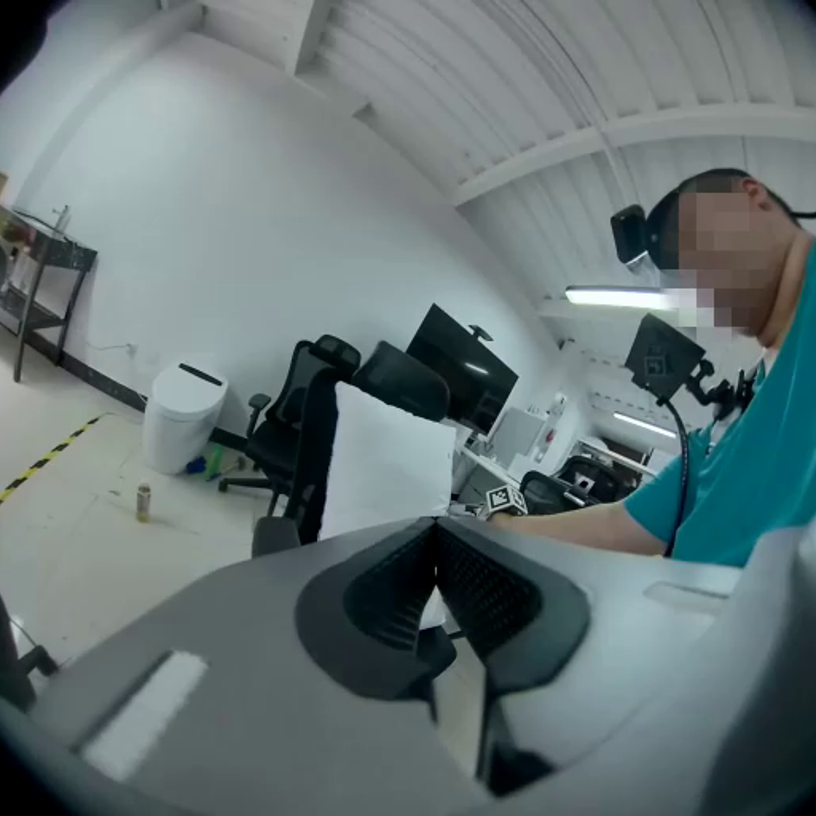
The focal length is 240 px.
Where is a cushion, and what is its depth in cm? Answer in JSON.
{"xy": [389, 472], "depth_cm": 54.5}
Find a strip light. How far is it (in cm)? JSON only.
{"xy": [623, 418], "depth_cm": 365.6}
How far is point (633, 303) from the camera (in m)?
1.481
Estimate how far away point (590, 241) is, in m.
1.590
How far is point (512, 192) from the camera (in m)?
1.542
